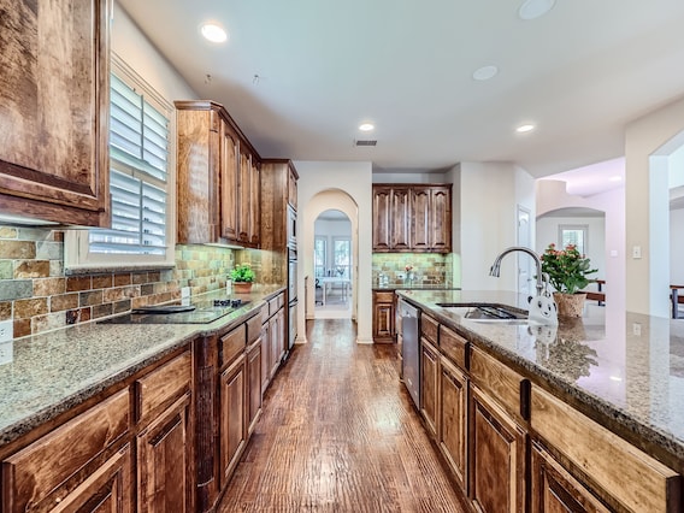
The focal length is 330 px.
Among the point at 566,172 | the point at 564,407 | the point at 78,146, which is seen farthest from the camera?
the point at 566,172

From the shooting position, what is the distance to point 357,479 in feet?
6.35

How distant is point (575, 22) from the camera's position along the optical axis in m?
2.01

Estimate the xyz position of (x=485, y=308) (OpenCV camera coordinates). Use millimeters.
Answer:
(1051, 383, 2403)

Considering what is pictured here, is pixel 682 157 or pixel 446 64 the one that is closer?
pixel 446 64

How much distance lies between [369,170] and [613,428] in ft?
15.0

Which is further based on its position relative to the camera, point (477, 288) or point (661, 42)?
point (477, 288)

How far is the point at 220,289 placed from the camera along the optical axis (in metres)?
3.47

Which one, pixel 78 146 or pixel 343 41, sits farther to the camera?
pixel 343 41

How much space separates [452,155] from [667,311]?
3.00 m

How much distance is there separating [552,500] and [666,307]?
142 inches

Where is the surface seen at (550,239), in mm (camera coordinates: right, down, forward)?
(6590, -552, 10400)

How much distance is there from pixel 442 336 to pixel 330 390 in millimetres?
1607

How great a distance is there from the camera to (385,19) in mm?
1991

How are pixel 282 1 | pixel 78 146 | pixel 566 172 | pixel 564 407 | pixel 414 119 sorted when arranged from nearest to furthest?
pixel 564 407 < pixel 78 146 < pixel 282 1 < pixel 414 119 < pixel 566 172

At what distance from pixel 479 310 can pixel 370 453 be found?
4.09ft

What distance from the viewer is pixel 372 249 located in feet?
16.9

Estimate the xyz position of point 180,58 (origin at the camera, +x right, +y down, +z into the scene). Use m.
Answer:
(-1.17, -1.43, 2.35)

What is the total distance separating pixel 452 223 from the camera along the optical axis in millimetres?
5338

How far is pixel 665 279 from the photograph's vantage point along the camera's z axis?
334cm

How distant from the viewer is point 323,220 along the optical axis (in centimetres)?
1197

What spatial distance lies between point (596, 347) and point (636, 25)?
7.07 ft

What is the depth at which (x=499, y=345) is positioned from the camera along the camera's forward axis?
1.29 metres
